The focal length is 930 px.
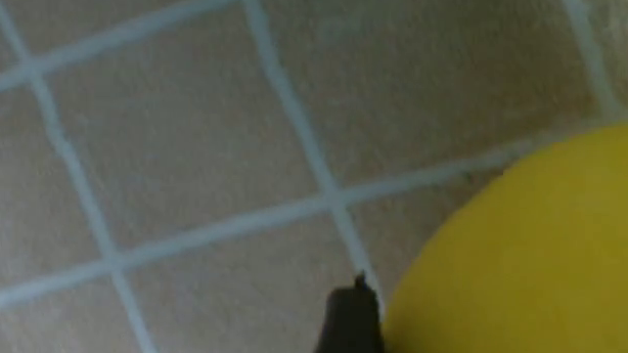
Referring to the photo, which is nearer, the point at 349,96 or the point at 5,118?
the point at 349,96

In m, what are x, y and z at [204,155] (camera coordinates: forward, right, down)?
(0.166, -0.020, -0.004)

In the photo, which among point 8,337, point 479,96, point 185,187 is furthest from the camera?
point 8,337

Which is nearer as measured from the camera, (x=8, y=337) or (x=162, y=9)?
(x=162, y=9)

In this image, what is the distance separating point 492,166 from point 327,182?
0.028 metres

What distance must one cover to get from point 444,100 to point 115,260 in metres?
0.072

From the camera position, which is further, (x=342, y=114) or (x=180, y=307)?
(x=180, y=307)

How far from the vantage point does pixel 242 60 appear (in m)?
0.158

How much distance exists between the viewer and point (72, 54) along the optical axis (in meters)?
0.167

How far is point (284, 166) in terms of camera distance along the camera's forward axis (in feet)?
0.531

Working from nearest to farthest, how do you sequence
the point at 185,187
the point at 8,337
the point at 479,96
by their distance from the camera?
1. the point at 479,96
2. the point at 185,187
3. the point at 8,337

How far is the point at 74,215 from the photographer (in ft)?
0.583

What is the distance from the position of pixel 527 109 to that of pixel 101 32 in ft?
0.246

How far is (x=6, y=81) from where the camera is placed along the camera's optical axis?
6.79 inches

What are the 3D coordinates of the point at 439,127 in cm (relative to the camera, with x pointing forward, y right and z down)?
(15.1, 2.0, -0.8)

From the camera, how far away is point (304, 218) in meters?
0.164

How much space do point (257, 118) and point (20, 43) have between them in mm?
47

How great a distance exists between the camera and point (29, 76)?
17.1 cm

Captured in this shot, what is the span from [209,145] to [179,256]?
0.023 m

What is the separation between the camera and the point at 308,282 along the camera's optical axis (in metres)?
0.168

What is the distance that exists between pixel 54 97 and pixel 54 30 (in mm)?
13

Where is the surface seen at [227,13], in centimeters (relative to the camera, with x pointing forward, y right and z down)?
(15.6, -1.5, -2.8)

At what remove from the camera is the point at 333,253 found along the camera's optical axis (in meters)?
0.165
